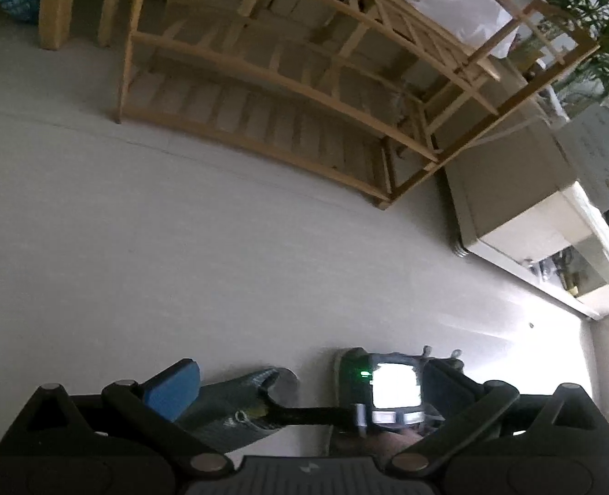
depth from camera for the spot at pixel x=404, y=58 Answer: Depth: 117.3 centimeters.
Along the viewing direction, how far away is the spot at pixel x=146, y=59? Answer: I'd estimate 75.4 centimeters.
What is the depth value of the spot at pixel x=298, y=94? Answer: Roughly 89.6 centimeters from the viewpoint.
How far does the spot at pixel x=218, y=162 lie from the point of view of this shot? Answer: Looks like 71.6 centimeters.
